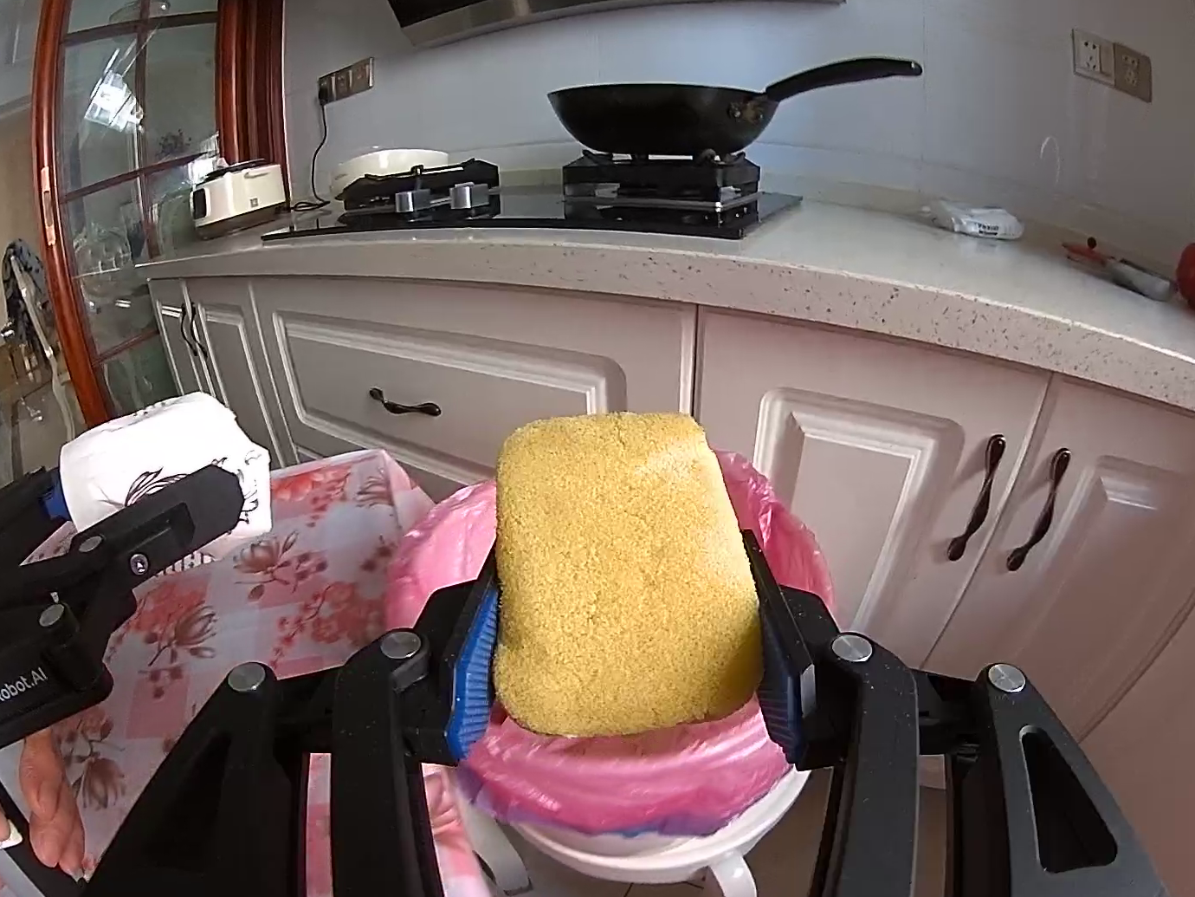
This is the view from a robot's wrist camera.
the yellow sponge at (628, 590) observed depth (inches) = 4
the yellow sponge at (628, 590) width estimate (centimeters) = 5
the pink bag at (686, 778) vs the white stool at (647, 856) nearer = pink bag
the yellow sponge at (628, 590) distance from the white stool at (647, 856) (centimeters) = 35
